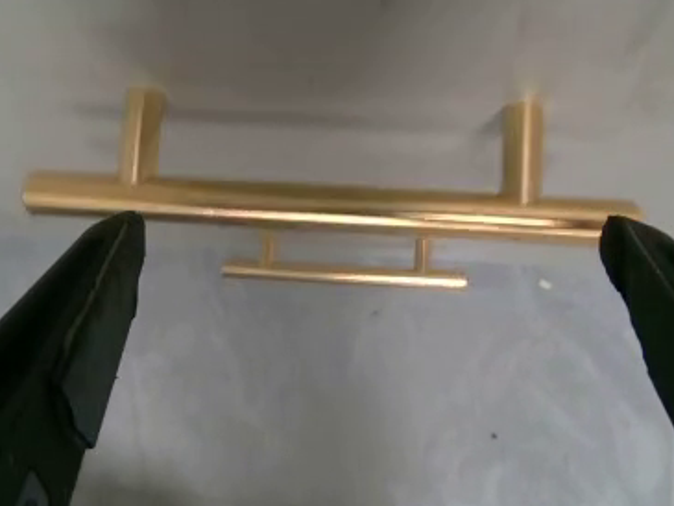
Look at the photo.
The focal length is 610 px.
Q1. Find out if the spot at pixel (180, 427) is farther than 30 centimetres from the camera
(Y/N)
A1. Y.

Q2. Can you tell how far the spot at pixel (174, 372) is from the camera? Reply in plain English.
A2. The range from the camera to the spot at pixel (174, 372) is 56.3 centimetres.

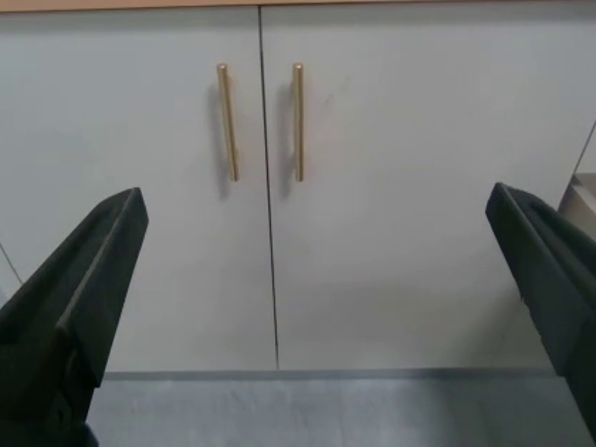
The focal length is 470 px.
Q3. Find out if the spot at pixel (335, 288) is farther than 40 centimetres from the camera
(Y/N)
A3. Y.

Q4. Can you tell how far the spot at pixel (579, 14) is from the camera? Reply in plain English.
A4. The range from the camera to the spot at pixel (579, 14) is 48.3 centimetres.

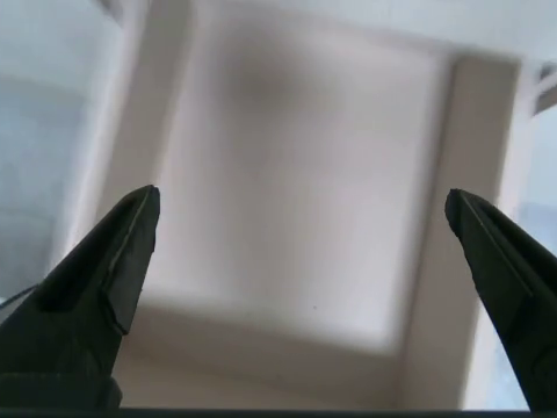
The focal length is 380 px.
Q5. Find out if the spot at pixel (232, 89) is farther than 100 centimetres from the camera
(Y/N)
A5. N.

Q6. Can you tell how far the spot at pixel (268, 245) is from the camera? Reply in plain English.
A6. The range from the camera to the spot at pixel (268, 245) is 45.2 centimetres.

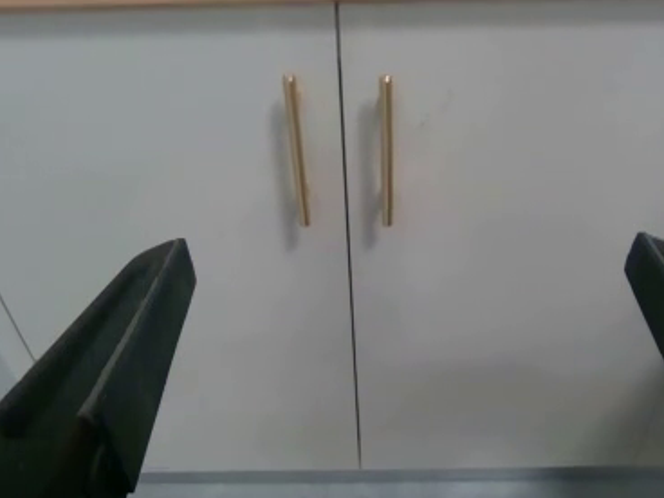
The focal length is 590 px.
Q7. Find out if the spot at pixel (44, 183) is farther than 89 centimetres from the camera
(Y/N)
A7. N.

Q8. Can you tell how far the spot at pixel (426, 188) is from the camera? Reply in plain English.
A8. The range from the camera to the spot at pixel (426, 188) is 57.6 centimetres.

